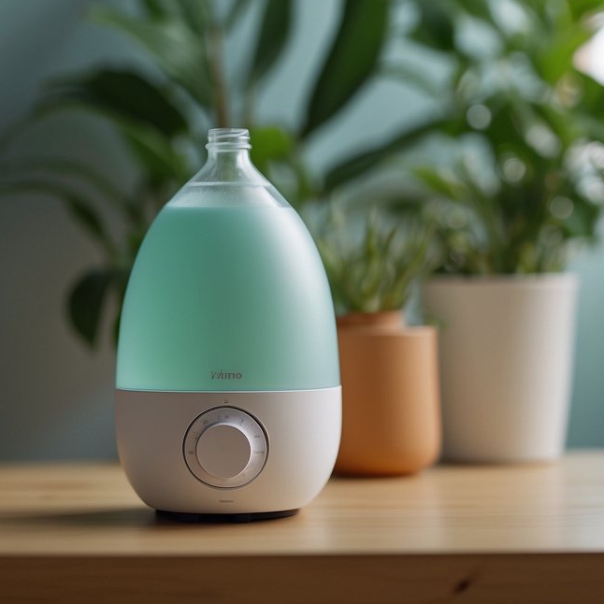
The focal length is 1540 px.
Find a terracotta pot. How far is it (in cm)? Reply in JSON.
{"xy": [387, 395], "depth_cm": 113.4}
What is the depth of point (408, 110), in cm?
145.1
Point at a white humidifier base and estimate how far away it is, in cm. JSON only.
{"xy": [227, 448], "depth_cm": 92.9}
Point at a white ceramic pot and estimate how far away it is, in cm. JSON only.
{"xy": [504, 365], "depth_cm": 122.6}
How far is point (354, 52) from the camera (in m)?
1.279
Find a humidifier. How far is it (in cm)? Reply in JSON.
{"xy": [227, 350], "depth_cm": 94.0}
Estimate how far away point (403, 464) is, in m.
1.138
